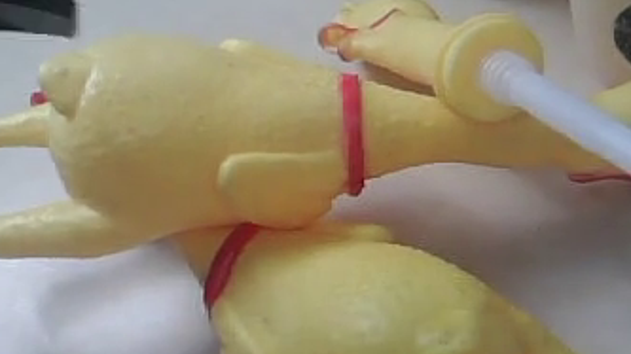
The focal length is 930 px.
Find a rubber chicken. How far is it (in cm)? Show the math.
Position in the image: (169, 133)
Endpoints: (198, 42), (223, 224)
Size in the image = √((223 − 198)² + (224 − 42)²) = 184 px
Physical size ≈ 7.0 cm
Distance = focal length × physical size ÷ size in the image = 930 × 7.0 ÷ 184 = 35.4 cm
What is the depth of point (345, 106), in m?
0.353
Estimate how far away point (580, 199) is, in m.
0.401
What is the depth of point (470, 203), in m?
0.415
